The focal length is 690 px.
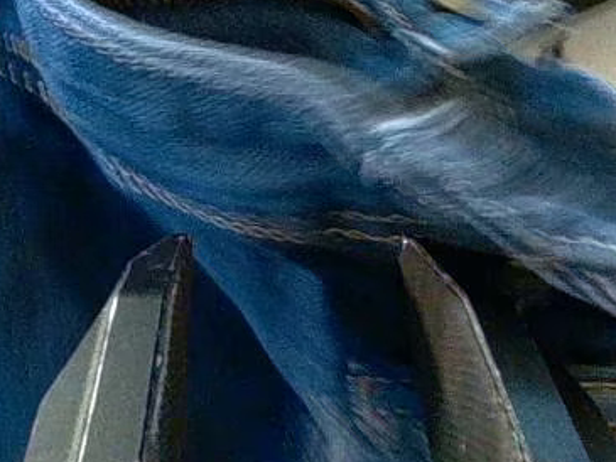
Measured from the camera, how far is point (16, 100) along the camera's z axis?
124 mm

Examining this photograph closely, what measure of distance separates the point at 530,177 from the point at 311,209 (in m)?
0.03

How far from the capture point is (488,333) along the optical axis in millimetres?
80

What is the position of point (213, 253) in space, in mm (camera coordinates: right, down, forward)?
(-16, 4, 116)

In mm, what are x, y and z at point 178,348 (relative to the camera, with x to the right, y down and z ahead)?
(-16, 14, 83)

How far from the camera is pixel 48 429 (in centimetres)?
7.1

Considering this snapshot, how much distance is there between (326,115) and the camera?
0.285 feet

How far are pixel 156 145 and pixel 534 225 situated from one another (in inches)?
2.33

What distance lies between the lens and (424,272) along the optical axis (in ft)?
0.29

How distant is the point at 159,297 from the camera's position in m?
0.09

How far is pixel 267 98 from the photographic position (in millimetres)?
91

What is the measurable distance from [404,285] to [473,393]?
0.02 metres

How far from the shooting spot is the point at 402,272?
0.318 feet

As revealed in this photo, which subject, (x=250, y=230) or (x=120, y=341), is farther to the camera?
(x=250, y=230)

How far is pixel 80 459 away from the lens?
68 mm

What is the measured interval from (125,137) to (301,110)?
0.120 feet

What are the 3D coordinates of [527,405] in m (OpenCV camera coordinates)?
(0.022, 0.017, 0.073)

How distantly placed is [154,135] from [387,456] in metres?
0.06

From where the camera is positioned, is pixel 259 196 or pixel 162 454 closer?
pixel 162 454

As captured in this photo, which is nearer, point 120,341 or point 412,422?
point 120,341

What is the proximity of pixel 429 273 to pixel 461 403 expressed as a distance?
1.6cm
